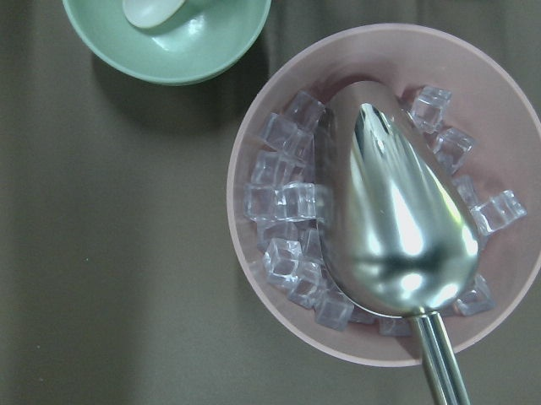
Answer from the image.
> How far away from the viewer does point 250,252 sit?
23.4 cm
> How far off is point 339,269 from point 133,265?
16.4 cm
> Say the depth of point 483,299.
25.0 cm
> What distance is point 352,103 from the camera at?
25.4 cm
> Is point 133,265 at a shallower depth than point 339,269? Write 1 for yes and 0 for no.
0
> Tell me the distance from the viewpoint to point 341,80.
26.5 cm
